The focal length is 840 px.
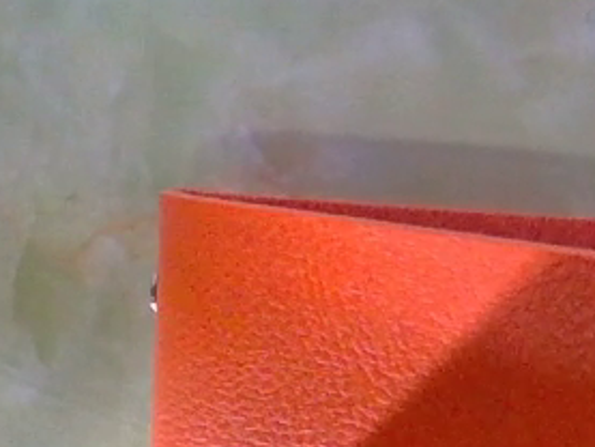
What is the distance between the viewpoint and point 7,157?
0.517 feet

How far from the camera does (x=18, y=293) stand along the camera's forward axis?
157mm

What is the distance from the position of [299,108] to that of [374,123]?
1.2 centimetres

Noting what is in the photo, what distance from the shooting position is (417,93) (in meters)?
0.110

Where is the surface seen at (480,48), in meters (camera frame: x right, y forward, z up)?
(0.023, 0.104, 0.022)

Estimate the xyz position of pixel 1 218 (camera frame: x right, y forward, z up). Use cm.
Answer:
(-5.1, 15.9, 0.0)

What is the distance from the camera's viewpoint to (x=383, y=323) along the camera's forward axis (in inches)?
3.75

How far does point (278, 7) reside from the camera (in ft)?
0.403

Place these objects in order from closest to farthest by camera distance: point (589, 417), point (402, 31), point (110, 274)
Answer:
point (589, 417) → point (402, 31) → point (110, 274)

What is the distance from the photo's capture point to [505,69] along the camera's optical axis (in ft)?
0.336

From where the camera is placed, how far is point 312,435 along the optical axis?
0.102 metres

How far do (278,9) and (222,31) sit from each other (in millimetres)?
10

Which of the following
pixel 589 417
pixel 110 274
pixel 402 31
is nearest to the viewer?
pixel 589 417

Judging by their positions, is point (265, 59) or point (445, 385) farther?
point (265, 59)

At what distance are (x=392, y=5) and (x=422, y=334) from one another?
0.148 ft

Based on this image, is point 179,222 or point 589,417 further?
point 179,222

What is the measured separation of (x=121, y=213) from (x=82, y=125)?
0.053 ft

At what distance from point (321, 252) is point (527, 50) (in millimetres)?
35

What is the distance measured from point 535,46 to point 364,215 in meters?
0.031

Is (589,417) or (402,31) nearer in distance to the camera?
(589,417)

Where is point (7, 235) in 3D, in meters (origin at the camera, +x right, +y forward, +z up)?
(-0.050, 0.158, -0.003)

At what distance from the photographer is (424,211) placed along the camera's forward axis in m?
0.107

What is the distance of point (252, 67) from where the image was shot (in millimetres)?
126
